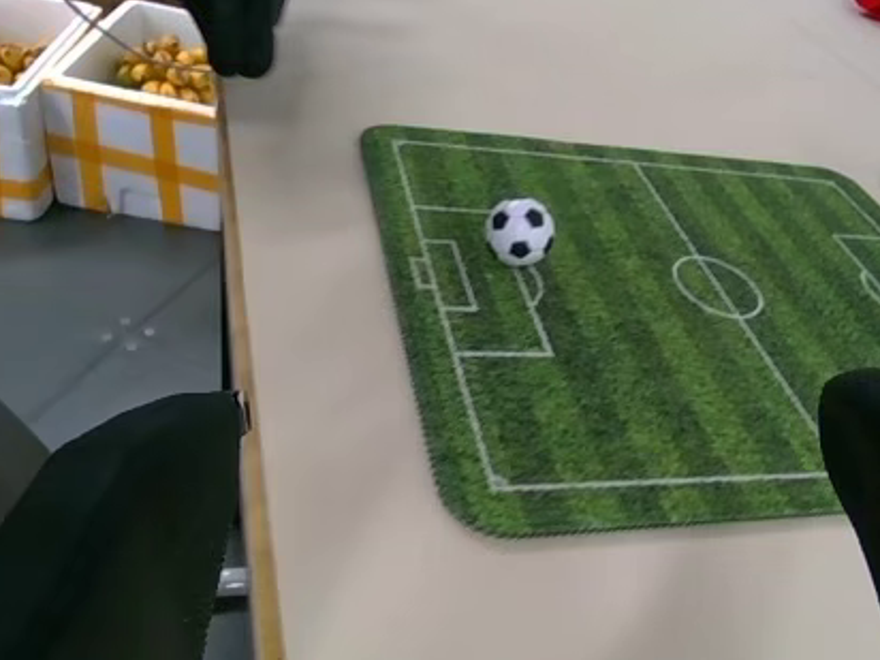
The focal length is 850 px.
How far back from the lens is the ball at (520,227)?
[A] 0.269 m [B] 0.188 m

[A]

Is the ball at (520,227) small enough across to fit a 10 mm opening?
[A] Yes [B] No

[B]

